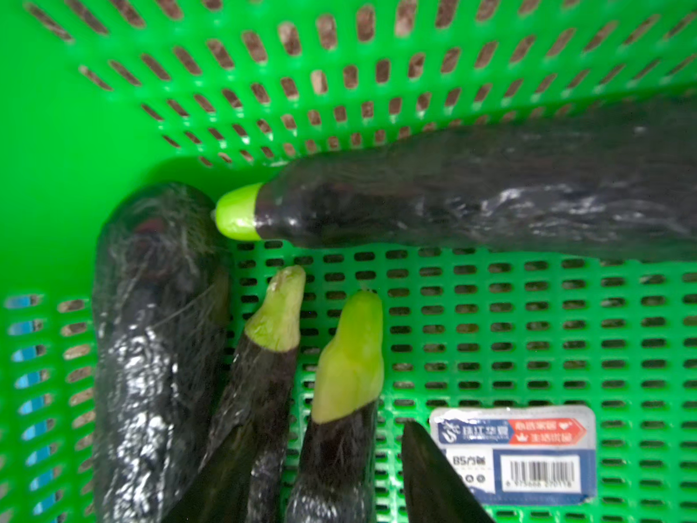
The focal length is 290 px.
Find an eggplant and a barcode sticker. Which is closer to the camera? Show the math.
Eggplant: pixel (333, 493), depth ≈ 6.6 cm
Barcode sticker: pixel (527, 473), depth ≈ 11.9 cm
Compare the depths: 6.6 < 11.9
Answer: eggplant
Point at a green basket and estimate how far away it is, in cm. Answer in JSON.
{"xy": [123, 96], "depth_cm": 8.4}
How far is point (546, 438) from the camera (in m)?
0.118
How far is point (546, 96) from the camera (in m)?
0.088
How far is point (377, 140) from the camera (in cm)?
10.5
